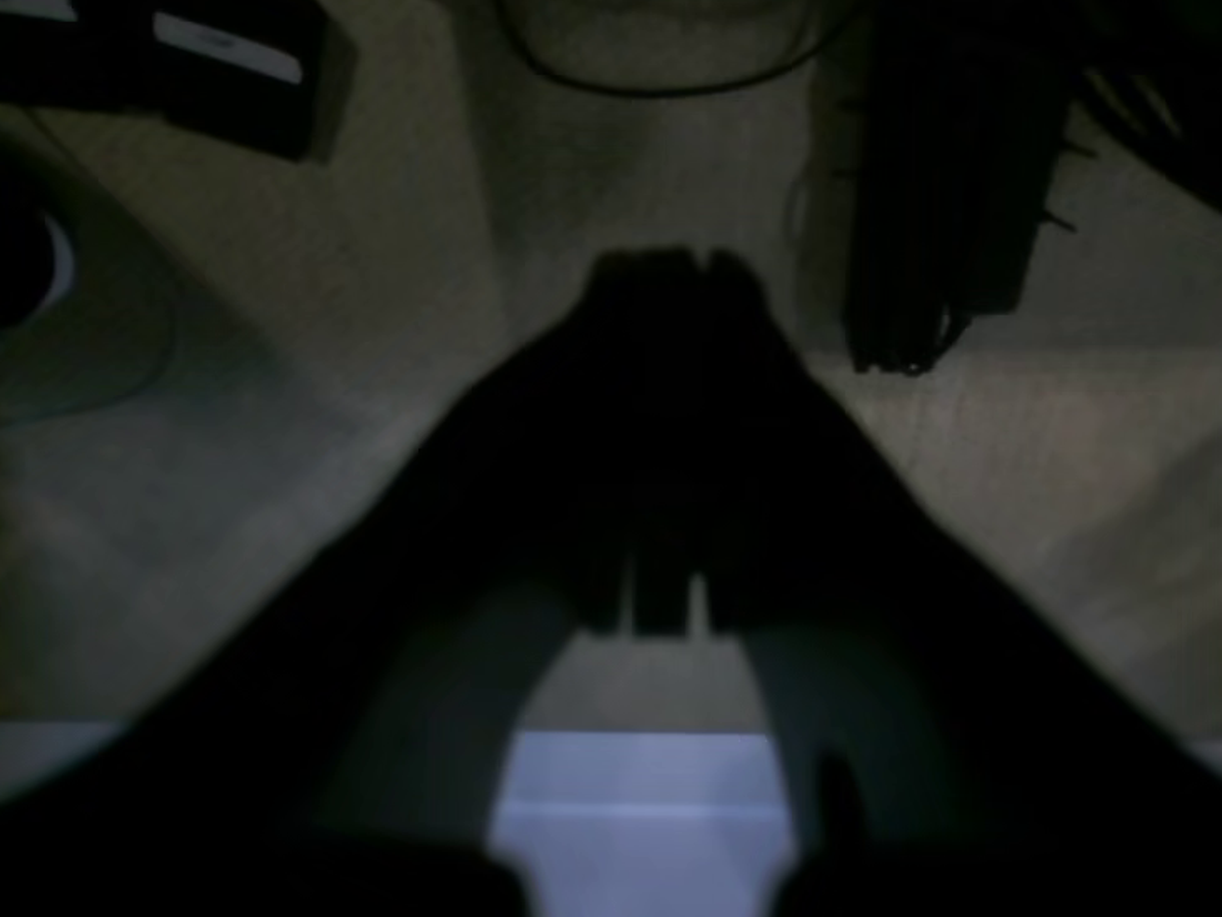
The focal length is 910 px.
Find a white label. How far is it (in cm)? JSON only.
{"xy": [190, 35], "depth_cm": 58.1}
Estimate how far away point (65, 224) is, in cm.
73.2
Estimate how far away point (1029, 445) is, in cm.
83.9
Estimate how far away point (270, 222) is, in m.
0.717
